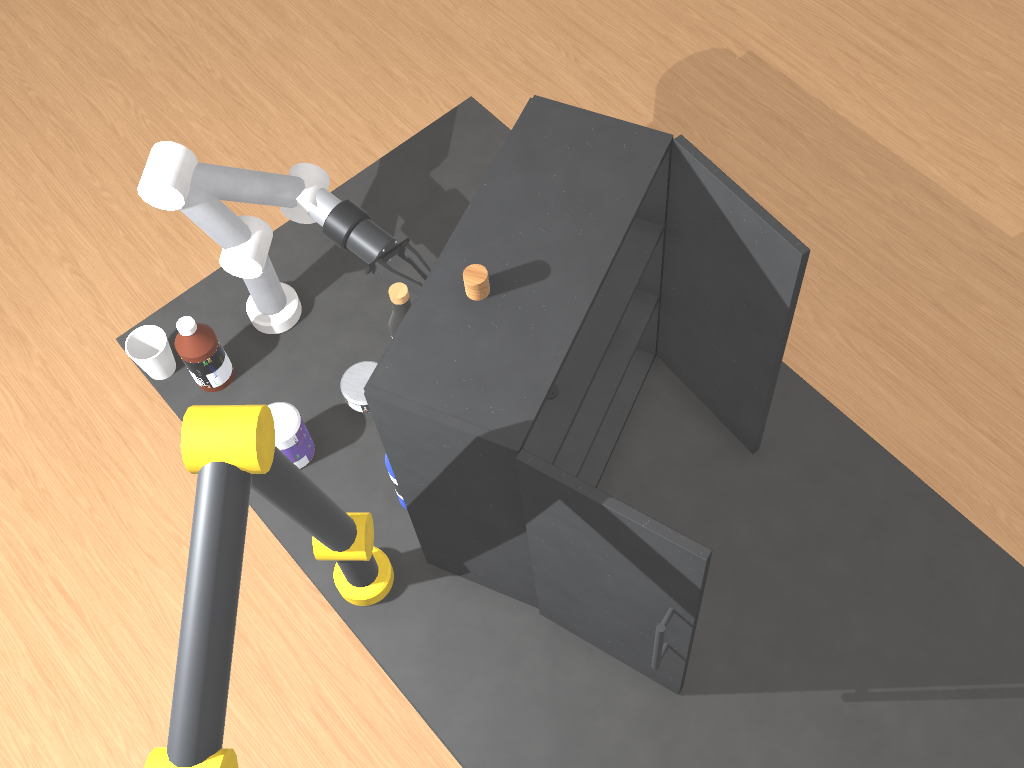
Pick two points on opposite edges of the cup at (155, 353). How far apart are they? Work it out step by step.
True span ≈ 9.4 cm
Edge pixels: (133, 331), (173, 371)
Span in the image = √((173 − 133)² + (371 − 331)²) = 57 px
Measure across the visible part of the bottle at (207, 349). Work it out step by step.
True span ≈ 6.5 cm
Edge pixels: (185, 363), (219, 342)
Span in the image = √((219 − 185)² + (363 − 342)²) = 40 px
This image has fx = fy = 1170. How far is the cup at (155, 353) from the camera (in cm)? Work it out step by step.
Distance from the camera = focal length × true span ÷ span in the image = 1170 × 9.4 ÷ 57 = 192.9 cm
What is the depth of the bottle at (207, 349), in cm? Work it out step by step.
Distance from the camera = focal length × true span ÷ span in the image = 1170 × 6.5 ÷ 40 = 190.1 cm
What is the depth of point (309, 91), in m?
3.374
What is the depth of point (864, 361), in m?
2.813
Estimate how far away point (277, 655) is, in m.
2.558
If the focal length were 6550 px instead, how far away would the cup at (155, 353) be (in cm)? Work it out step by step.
Distance from the camera = focal length × true span ÷ span in the image = 6550 × 9.4 ÷ 57 = 1080.2 cm
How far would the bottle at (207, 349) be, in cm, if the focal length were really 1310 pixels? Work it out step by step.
Distance from the camera = focal length × true span ÷ span in the image = 1310 × 6.5 ÷ 40 = 212.9 cm
